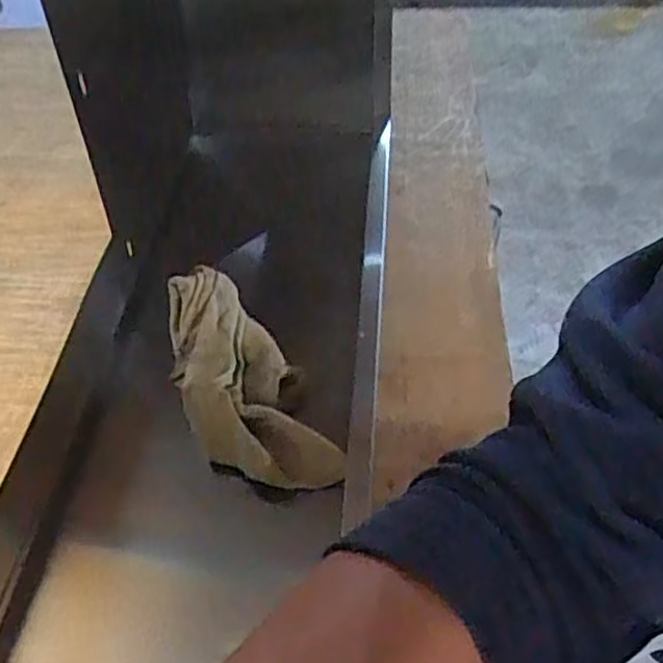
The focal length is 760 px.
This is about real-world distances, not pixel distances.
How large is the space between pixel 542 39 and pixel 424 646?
279.6cm

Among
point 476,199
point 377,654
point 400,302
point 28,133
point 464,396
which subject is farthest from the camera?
point 28,133

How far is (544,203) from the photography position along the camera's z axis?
2017 mm

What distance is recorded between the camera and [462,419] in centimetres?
66.8

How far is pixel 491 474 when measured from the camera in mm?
265

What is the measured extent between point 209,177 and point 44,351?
335 millimetres

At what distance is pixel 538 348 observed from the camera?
1695 mm

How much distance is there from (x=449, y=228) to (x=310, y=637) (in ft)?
2.200

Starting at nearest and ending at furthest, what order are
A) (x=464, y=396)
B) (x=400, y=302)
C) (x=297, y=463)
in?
(x=297, y=463), (x=464, y=396), (x=400, y=302)

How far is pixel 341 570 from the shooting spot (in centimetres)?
24.4

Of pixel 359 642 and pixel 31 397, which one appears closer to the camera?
pixel 359 642

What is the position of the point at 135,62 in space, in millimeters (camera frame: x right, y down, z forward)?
(-220, -302, 845)

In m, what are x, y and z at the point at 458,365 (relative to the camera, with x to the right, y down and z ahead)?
(0.119, 0.032, 0.712)

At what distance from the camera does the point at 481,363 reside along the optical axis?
0.711 metres

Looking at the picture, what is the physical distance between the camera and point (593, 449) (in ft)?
0.825

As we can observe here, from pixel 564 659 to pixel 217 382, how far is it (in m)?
0.435

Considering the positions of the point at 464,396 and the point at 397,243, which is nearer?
the point at 464,396

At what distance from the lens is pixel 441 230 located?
841 mm

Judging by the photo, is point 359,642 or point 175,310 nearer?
point 359,642

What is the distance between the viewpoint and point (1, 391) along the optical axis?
27.52 inches

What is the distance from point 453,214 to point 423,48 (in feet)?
1.253

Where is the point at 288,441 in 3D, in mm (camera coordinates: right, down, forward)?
(-35, 90, 621)
